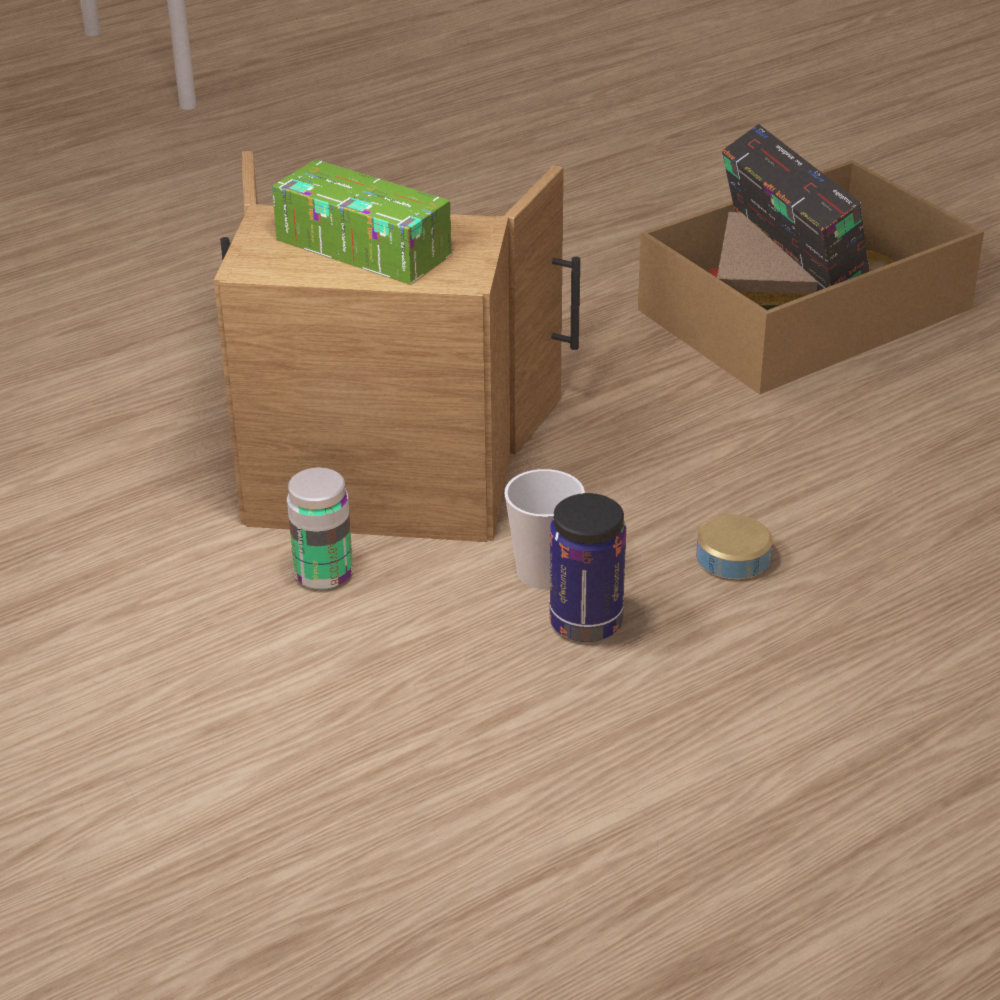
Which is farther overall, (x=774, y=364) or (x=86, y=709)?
(x=774, y=364)

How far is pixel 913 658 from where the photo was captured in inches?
80.44

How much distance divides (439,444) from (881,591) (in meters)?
0.522

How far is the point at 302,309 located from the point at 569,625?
44.6 centimetres

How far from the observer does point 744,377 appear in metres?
2.477

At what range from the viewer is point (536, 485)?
2144 millimetres

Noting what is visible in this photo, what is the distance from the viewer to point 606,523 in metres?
1.994

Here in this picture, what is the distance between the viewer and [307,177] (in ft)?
6.879

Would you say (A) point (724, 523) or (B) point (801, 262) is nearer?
(A) point (724, 523)

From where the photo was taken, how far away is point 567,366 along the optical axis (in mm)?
2520

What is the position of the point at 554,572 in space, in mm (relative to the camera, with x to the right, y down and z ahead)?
(58, 77, 2034)

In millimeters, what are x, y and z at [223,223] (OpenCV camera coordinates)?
(-413, -413, 2851)

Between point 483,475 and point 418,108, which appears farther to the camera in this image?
point 418,108

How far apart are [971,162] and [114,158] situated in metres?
1.352

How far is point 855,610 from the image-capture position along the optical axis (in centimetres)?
210.9

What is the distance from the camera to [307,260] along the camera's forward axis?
208.5cm

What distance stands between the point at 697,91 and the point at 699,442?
1044 millimetres
